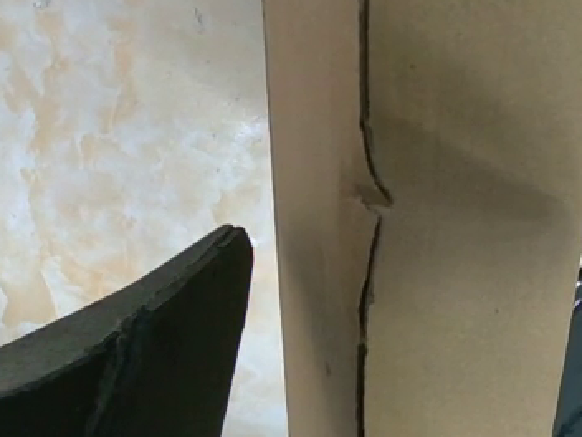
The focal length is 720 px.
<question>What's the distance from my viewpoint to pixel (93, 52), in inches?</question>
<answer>13.3 inches</answer>
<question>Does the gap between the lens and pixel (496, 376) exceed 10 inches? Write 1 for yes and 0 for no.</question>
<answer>0</answer>
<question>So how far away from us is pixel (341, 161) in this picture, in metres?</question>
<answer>0.147 metres</answer>
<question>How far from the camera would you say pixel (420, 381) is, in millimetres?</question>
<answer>170 millimetres</answer>
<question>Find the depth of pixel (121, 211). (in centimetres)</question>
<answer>38.1 centimetres</answer>
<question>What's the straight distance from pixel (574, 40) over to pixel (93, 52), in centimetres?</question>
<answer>25.6 centimetres</answer>
